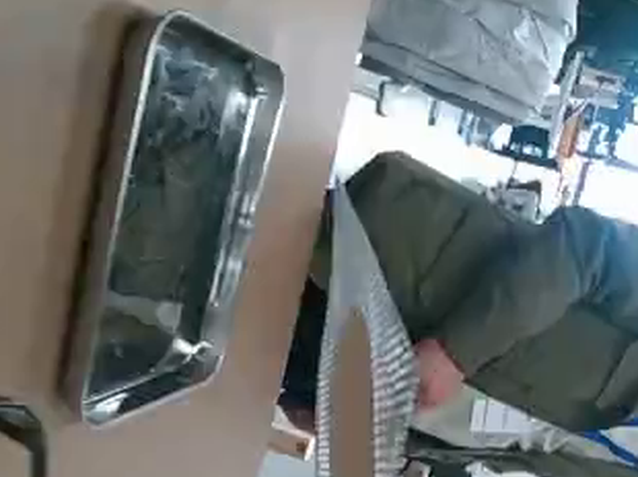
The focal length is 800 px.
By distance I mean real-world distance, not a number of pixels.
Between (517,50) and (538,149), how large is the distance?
14.298 ft

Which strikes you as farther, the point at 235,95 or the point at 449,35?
the point at 449,35

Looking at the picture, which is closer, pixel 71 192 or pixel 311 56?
pixel 71 192

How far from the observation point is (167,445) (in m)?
0.676

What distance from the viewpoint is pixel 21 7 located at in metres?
0.409

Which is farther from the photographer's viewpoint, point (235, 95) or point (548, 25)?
point (548, 25)

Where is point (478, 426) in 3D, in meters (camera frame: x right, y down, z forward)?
(0.223, 0.263, 1.082)

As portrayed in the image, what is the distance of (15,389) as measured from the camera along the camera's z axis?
0.469 metres

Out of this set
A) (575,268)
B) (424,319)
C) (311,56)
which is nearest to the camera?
(311,56)

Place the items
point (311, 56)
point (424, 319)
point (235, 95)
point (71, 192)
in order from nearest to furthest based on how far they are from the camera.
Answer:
point (71, 192) → point (235, 95) → point (311, 56) → point (424, 319)

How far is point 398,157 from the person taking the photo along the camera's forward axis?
1.131 metres

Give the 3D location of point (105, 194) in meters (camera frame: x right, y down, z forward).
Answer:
(-0.121, -0.024, 0.488)

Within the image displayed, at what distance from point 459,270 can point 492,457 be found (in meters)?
0.318

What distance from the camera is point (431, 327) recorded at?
1044mm

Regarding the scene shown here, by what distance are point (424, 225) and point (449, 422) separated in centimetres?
28.1

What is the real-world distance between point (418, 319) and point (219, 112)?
0.515 metres

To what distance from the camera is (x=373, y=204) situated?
1.079 m

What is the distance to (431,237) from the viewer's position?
1055mm

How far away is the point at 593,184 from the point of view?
6.404m

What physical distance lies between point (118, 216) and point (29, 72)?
9.4 cm

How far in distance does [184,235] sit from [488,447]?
688 millimetres

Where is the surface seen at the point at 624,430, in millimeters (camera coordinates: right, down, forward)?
(431, 269, 1060)

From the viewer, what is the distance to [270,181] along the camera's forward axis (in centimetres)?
74.6
